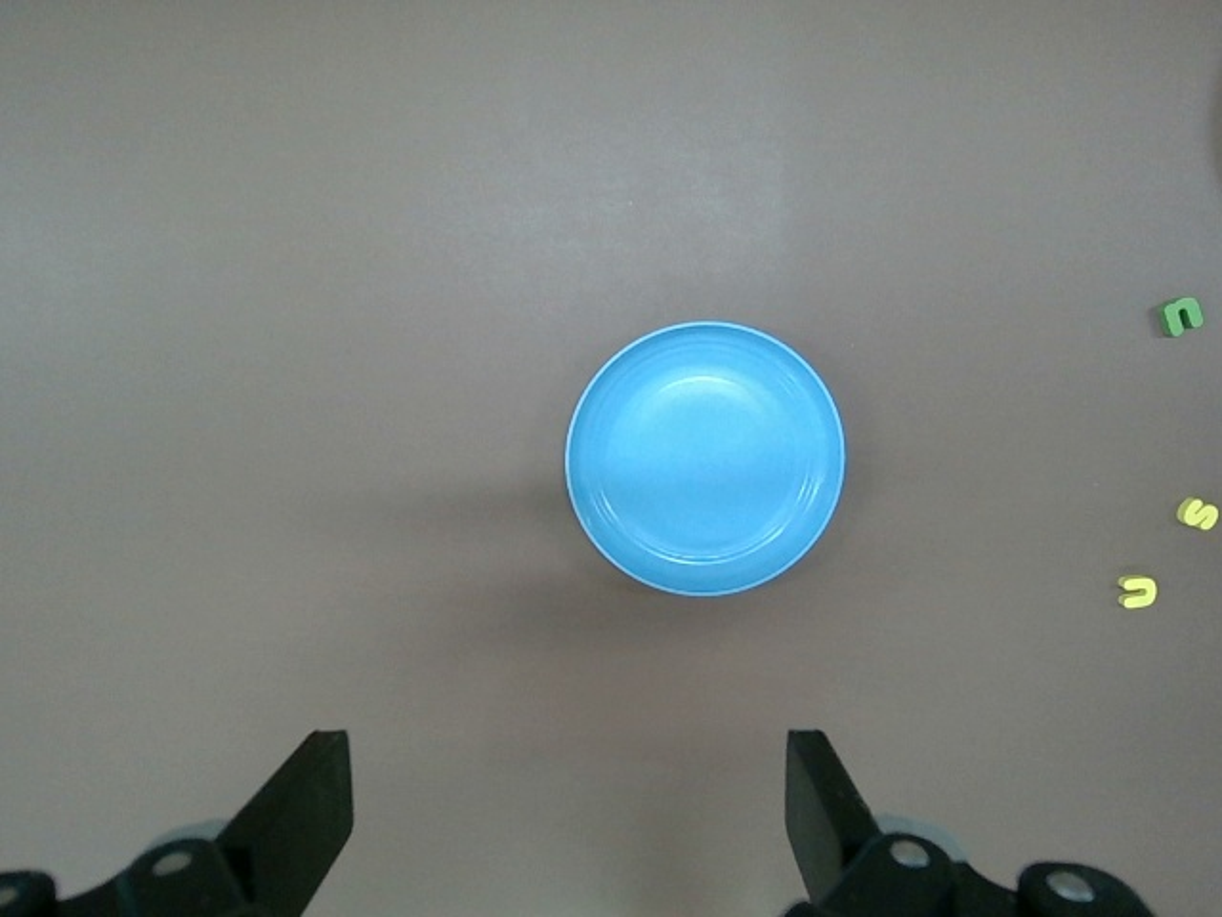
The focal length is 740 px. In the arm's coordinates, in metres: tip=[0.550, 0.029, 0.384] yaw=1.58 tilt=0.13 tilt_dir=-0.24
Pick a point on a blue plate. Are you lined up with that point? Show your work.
Blue plate: pixel (705, 461)
Spot straight below the gripper: (618, 442)
Offset right in the image ~ 0.063 m
Offset up in the image ~ -0.015 m
Image right, in the arm's axes = (cos(yaw), sin(yaw)) = (cos(1.58), sin(1.58)) = (-0.009, 1.000)
Image up, in the arm's axes = (-sin(yaw), cos(yaw)) = (-1.000, -0.009)
Move = offset right * image right + offset up * image up = 0.063 * (-0.009, 1.000) + (-0.015) * (-1.000, -0.009) = (0.014, 0.063) m
New position = tip + move = (0.550, 0.029) + (0.014, 0.063) = (0.564, 0.092) m
Distance to move = sqrt(0.014**2 + 0.063**2) = 0.065 m
Lined up (within 0.02 m)? 0.065 >= 0.02, so no
